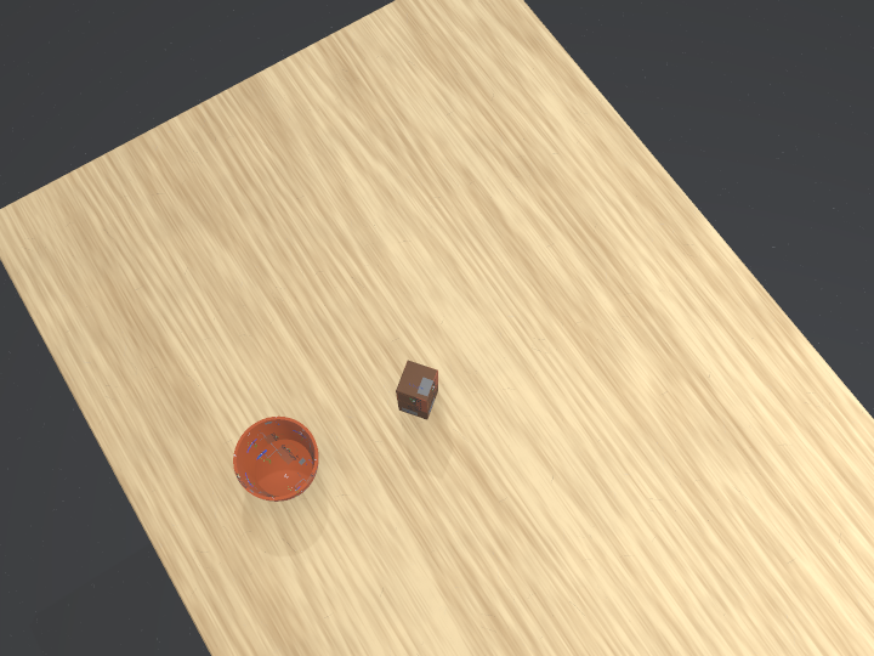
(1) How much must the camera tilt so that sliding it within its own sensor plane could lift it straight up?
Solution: 70 deg
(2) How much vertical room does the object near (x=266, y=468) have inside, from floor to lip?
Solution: 6.0 centimeters
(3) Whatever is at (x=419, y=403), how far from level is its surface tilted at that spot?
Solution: 89 deg
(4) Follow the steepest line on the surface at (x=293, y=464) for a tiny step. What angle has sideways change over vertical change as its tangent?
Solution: 90 deg
